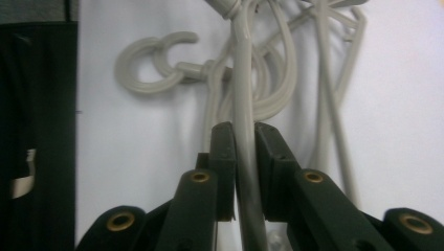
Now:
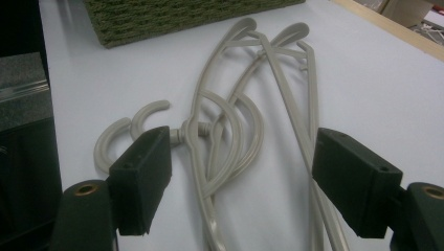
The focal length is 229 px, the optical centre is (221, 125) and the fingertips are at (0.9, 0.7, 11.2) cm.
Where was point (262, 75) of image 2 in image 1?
[301, 35]
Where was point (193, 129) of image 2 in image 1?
[218, 71]
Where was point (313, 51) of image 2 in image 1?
[366, 23]
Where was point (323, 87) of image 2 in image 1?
[360, 65]
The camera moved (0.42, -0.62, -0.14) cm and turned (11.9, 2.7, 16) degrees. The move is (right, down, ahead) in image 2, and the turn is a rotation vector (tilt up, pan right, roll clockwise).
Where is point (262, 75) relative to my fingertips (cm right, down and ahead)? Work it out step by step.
In image 1: (301, 35)
Lens distortion: small
Without the rotation = (301, 35) rotated by (-11.9, -2.7, -16) degrees = (265, 71)
Disparity in y = 71 - 75 = -4 px, too small to triangulate
Depth ≈ 29.7 cm
Right of the camera = (x - centre x) × depth / focal length = (262 - 221) × 29.7 / 229 = 5.3 cm
Down from the camera = (y - centre y) × depth / focal length = (75 - 125) × 29.7 / 229 = -6.5 cm
Offset = (right, down, depth) - fingertips = (5.3, -6.5, 29.7) - (0.9, 0.7, 11.2) = (4.4, -7.2, 18.5) cm
Would the fingertips close on that exact spot? no
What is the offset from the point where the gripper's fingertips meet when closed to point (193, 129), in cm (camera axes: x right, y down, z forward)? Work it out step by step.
In image 1: (218, 71)
Lens distortion: small
Without the rotation = (218, 71) rotated by (-11.9, -2.7, -16) degrees = (200, 123)
Disparity in x = 200 - 193 = 7 px, too small to triangulate
Depth ≈ 22.9 cm
Right of the camera = (x - centre x) × depth / focal length = (193 - 221) × 22.9 / 229 = -2.8 cm
Down from the camera = (y - centre y) × depth / focal length = (129 - 125) × 22.9 / 229 = 0.4 cm
Offset = (right, down, depth) - fingertips = (-2.8, 0.4, 22.9) - (0.9, 0.7, 11.2) = (-3.7, -0.3, 11.7) cm
Would the fingertips close on that exact spot? no
